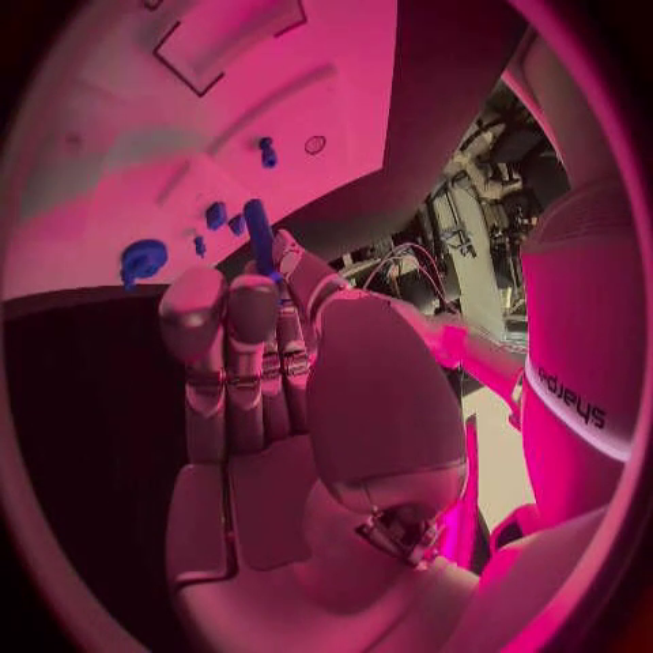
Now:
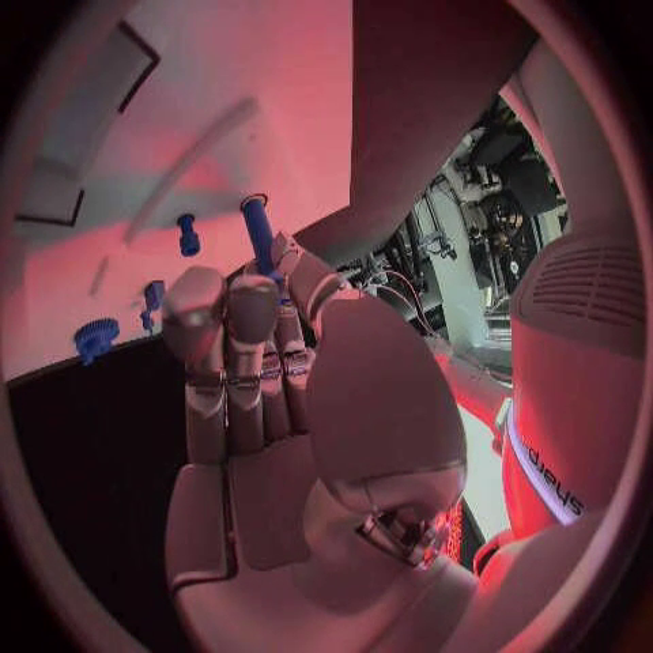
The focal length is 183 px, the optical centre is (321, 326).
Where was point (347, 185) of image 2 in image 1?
[382, 149]
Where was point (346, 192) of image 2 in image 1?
[380, 155]
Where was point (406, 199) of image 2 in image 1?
[428, 175]
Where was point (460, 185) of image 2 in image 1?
[481, 182]
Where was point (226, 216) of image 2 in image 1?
[293, 151]
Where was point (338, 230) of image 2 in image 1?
[369, 196]
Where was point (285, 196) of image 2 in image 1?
[336, 146]
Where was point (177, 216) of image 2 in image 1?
[259, 138]
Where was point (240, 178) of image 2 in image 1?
[311, 120]
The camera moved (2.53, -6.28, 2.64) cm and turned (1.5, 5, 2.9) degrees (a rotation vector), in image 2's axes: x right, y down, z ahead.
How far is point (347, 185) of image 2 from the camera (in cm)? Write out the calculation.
Same point in image 1: (382, 149)
Lens distortion: too large to triangulate
Depth ≈ 17.0 cm
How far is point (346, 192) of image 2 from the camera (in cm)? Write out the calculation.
Same point in image 1: (380, 155)
Lens distortion: too large to triangulate
Depth ≈ 18.2 cm
